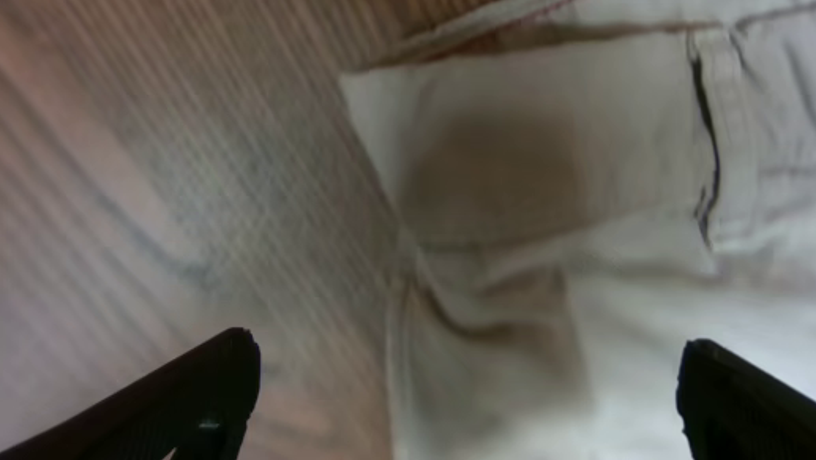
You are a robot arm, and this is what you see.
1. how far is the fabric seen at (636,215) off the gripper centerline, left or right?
right: 0.049 m
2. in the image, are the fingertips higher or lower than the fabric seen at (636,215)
lower
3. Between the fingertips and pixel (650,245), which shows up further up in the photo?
pixel (650,245)
